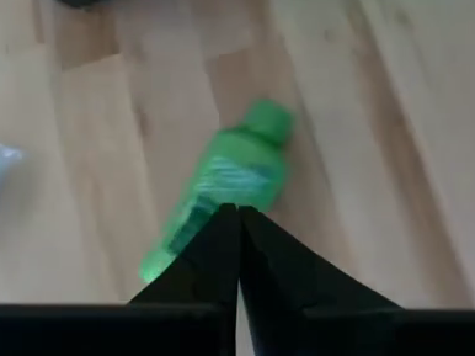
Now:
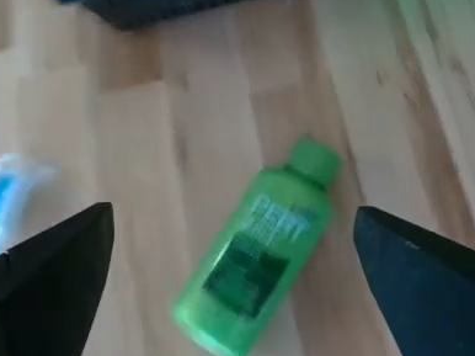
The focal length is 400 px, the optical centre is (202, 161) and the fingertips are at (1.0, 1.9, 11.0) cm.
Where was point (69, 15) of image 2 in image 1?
out of view
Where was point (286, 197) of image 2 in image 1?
[242, 156]
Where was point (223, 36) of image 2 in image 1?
[175, 5]
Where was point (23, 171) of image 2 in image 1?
out of view
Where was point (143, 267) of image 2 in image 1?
[112, 235]
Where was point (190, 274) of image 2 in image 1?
[157, 235]
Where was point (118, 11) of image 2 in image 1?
out of view
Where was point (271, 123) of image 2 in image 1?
[226, 87]
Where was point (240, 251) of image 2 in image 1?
[201, 209]
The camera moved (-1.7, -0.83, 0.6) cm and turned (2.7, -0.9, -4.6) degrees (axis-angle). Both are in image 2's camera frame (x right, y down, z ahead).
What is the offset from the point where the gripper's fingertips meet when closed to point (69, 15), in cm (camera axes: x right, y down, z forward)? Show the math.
Match in image 1: out of view, so can't triangulate
Estimated depth ≈ 24.9 cm
Right of the camera = (x − centre x) × depth ÷ focal length = (69 − 202) × 24.9 ÷ 400 = -8.3 cm
Down from the camera = (y − centre y) × depth ÷ focal length = (15 − 161) × 24.9 ÷ 400 = -9.1 cm
Offset = (right, down, depth) − fingertips = (-8.3, -9.1, 24.9) − (1.0, 1.9, 11.0) = (-9.3, -11.0, 13.9) cm
Would closing now pinch that exact spot? no
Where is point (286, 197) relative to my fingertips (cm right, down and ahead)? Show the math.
Match in image 1: (242, 156)
Lens distortion: small
Corrected for the turn = (242, 156) rotated by (-2.7, 0.9, 4.6) degrees = (248, 178)
Shift in x = 248 − 286 = -38 px
Pixels from centre = 248 − 202 = 46 px
Depth = (focal length × move right − pixels from centre × move ahead) ÷ shift = (400 × (-1.7) − 46 × 0.6) ÷ (-38) = (-680 − 27.6) ÷ (-38) = -707.6 ÷ (-38) = 18.6 cm
Right of the camera = (x − centre x) × depth ÷ focal length = (286 − 202) × 18.6 ÷ 400 = 3.9 cm
Down from the camera = (y − centre y) × depth ÷ focal length = (197 − 161) × 18.6 ÷ 400 = 1.7 cm
Offset = (right, down, depth) − fingertips = (3.9, 1.7, 18.6) − (1.0, 1.9, 11.0) = (2.9, -0.2, 7.6) cm
Would closing now pinch that exact spot? no
